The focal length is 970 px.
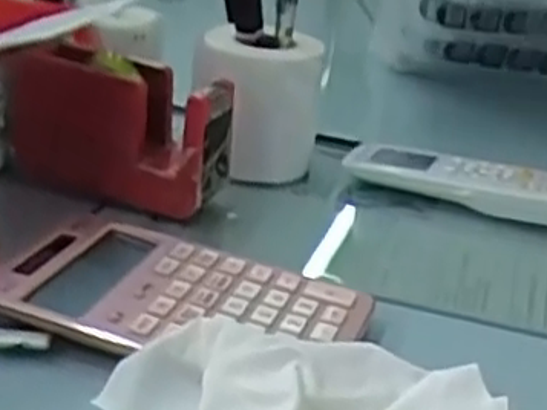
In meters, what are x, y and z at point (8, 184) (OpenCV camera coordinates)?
(-0.169, -0.013, 0.623)

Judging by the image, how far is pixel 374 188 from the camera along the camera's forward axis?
2.164 ft

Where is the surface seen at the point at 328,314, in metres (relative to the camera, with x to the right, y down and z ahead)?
(0.027, 0.054, 0.476)

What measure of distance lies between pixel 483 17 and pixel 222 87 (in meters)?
0.350

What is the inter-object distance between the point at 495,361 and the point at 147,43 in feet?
1.218

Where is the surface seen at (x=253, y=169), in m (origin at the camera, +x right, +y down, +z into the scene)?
(-0.013, -0.024, 0.650)

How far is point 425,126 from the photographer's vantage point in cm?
105.5

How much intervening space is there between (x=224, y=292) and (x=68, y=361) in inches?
3.39

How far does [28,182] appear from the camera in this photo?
2.023 ft

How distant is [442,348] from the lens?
0.779 metres

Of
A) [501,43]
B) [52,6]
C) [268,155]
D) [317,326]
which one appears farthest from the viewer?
[501,43]

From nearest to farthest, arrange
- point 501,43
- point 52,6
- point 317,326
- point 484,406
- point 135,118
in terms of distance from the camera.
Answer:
point 484,406, point 317,326, point 135,118, point 52,6, point 501,43

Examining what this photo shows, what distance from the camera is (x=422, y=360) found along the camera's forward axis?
78.8 cm

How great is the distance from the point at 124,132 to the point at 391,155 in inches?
7.73

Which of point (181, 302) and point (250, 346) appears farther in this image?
point (181, 302)

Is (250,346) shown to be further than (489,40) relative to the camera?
No

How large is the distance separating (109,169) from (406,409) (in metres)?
0.264

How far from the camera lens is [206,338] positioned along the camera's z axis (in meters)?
0.429

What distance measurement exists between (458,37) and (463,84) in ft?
0.267

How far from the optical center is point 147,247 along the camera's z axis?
0.536m

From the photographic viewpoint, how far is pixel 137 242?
1.771ft

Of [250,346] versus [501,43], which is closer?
[250,346]

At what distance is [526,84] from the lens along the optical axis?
0.934 meters
